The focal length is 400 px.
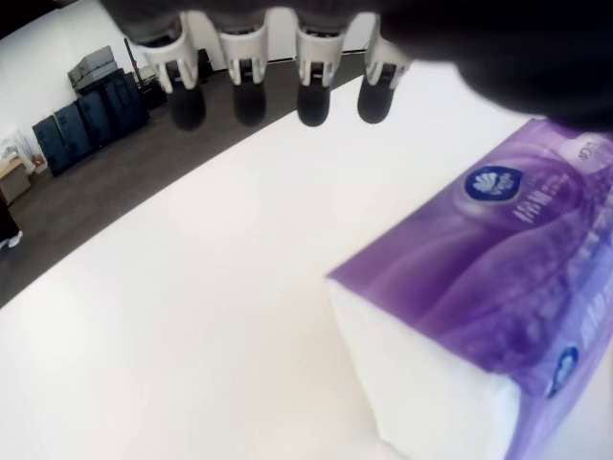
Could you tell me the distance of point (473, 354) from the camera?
2.63 inches

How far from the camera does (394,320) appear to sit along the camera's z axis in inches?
3.19

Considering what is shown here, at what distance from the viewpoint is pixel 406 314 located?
0.262 ft

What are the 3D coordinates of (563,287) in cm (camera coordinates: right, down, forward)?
(5.5, 1.2, 7.0)

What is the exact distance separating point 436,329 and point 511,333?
0.052ft

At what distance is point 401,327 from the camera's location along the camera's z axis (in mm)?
80

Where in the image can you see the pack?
(478,288)

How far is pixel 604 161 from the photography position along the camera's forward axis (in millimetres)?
96

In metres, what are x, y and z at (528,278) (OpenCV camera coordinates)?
(0.048, 0.010, 0.075)

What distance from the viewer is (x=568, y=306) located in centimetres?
6.7

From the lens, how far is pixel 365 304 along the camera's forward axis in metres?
0.088

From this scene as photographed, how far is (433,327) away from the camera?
7.5 cm
